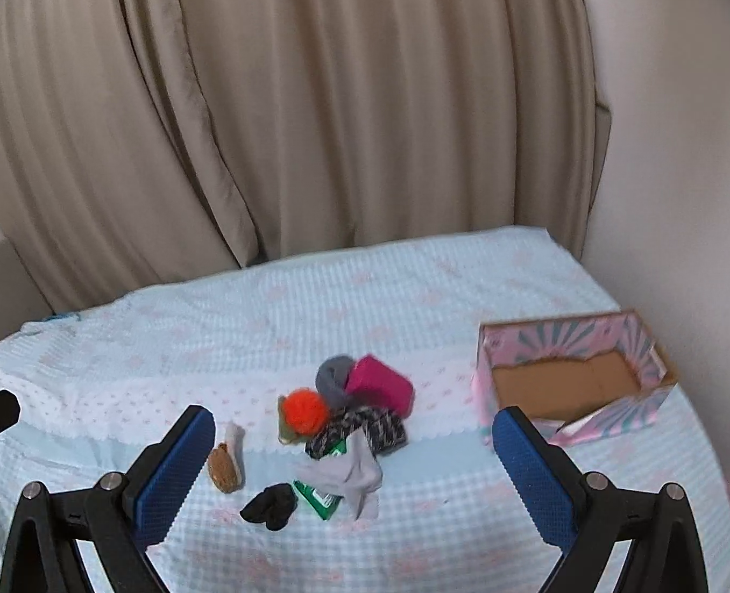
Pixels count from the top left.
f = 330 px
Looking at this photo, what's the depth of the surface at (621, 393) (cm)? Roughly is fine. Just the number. 41
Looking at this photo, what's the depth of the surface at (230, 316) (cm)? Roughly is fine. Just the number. 72
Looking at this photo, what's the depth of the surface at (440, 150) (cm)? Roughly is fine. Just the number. 80
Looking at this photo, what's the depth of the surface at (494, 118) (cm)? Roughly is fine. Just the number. 75
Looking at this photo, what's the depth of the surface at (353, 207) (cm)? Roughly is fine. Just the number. 94
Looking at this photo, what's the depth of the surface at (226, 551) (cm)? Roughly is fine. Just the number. 34
